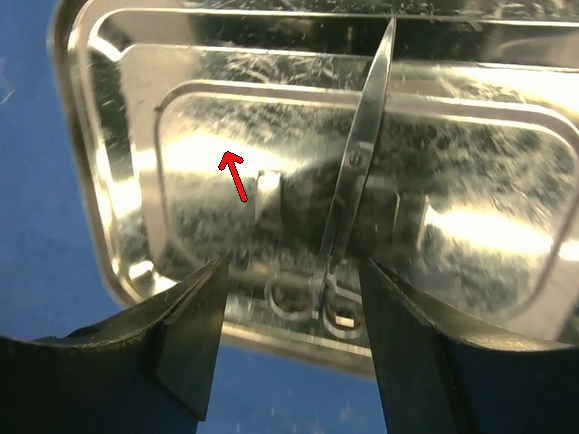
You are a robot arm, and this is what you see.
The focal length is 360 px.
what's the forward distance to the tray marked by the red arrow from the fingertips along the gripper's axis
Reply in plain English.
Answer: The gripper's remaining advance to be level with the tray marked by the red arrow is 4.0 centimetres.
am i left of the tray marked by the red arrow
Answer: no
